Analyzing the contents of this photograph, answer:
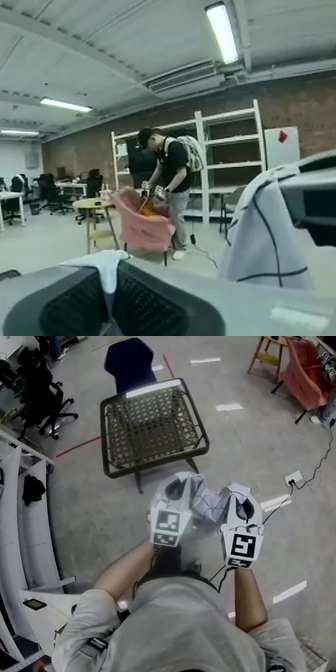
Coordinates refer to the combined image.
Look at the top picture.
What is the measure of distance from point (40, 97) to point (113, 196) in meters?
2.952

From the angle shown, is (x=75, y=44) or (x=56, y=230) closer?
(x=75, y=44)

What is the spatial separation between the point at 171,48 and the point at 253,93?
1.774 m

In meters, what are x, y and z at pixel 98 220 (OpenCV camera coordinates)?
(-1.408, 1.137, 3.555)

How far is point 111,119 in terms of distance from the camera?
449.7cm

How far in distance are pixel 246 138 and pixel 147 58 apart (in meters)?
2.037

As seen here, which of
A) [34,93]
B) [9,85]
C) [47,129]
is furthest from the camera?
[47,129]

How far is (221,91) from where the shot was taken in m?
3.554

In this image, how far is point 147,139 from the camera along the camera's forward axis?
2001 millimetres

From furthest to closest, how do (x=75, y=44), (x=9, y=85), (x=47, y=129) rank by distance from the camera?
(x=47, y=129)
(x=9, y=85)
(x=75, y=44)

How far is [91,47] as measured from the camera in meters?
2.008

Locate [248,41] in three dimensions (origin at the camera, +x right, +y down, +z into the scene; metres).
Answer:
(1.174, -1.623, 2.205)

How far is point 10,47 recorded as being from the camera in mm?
1427

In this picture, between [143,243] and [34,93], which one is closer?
[143,243]

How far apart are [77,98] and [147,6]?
2.657m

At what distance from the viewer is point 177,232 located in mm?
2186

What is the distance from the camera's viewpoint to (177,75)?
3.096 metres

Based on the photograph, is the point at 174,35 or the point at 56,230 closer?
the point at 174,35

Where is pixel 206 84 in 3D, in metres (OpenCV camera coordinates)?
(0.757, -1.517, 3.306)

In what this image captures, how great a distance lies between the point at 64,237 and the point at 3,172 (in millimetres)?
3208

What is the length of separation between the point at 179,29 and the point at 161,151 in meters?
1.640

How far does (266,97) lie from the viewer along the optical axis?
328.0cm

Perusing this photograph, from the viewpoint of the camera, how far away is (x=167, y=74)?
10.240 feet
